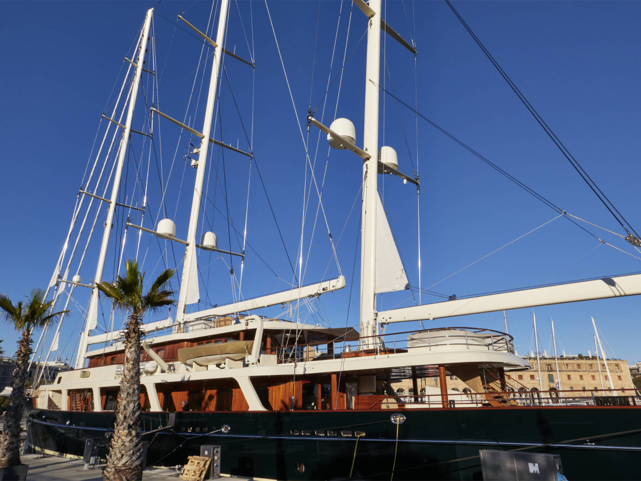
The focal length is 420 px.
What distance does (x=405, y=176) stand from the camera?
1741cm

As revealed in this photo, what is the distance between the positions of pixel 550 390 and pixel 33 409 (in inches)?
1016

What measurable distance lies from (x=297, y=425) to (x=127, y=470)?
14.1 ft

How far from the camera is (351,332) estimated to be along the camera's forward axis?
15.3m

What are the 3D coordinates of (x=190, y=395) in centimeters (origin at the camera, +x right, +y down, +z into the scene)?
(-477, 570, 1552)

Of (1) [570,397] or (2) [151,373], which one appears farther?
(2) [151,373]

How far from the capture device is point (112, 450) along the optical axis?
10.0 metres

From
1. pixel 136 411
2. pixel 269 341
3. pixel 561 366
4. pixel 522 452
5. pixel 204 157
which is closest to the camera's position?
pixel 522 452

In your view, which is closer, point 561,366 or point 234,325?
point 234,325

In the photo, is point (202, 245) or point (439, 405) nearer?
point (439, 405)

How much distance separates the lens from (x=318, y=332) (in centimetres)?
1509

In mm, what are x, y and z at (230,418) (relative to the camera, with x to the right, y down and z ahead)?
(-2788, 5508, 13102)

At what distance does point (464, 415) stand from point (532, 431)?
1.37 meters

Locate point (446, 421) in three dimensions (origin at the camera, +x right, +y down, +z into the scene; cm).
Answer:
(288, 412, 966)

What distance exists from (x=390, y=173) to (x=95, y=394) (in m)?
15.6

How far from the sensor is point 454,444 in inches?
372

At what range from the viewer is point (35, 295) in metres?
15.4

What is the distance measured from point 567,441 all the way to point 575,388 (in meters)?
59.2

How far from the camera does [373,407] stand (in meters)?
11.1

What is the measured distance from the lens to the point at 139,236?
2642cm

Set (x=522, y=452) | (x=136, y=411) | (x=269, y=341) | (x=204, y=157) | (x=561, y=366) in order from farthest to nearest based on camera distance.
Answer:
(x=561, y=366) → (x=204, y=157) → (x=269, y=341) → (x=136, y=411) → (x=522, y=452)

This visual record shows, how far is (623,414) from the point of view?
8.04 metres

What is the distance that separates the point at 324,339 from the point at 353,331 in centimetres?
118
